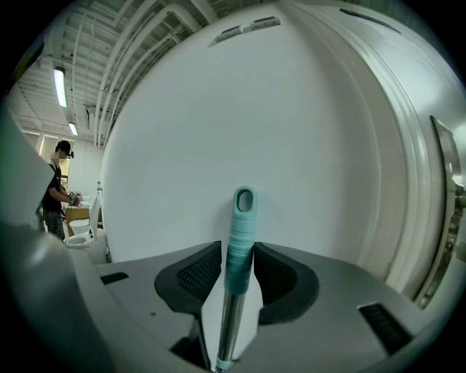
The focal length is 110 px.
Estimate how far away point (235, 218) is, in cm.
9.9
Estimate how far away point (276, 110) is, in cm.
10.5
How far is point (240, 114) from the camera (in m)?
0.124
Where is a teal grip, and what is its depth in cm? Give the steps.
Location: (242, 240)
Opposite edges: (228, 239), (254, 242)
Size in the image = sqrt((254 - 228)^2 + (242 - 239)^2) = 26 px
Real size ≈ 2.4 cm
Distance = focal length * real size / size in the image = 110 * 2.4 / 26 = 10.2 cm
